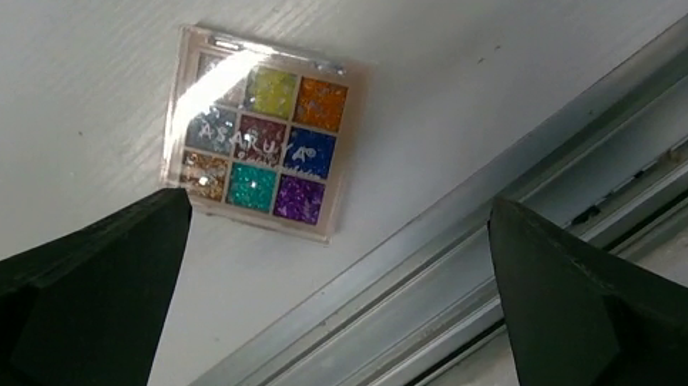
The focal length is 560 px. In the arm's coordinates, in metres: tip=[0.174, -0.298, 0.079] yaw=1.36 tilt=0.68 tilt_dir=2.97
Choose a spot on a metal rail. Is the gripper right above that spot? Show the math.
Metal rail: at (466, 279)
Going straight down, the gripper lands at: (349, 153)
Offset right in the image ≈ 0.049 m
Offset up in the image ≈ -0.055 m
Image right, in the arm's axes = (cos(yaw), sin(yaw)) = (cos(1.36), sin(1.36)) = (0.209, 0.978)
Image up, in the arm's axes = (-sin(yaw), cos(yaw)) = (-0.978, 0.209)
Move = offset right · image right + offset up · image up = 0.049 · (0.209, 0.978) + (-0.055) · (-0.978, 0.209) = (0.064, 0.036) m
New position = tip + move = (0.174, -0.298) + (0.064, 0.036) = (0.238, -0.262) m
Length of the move = √(0.064² + 0.036²) = 0.073 m
Lined up (within 0.02 m)? 0.073 ≥ 0.02, so no
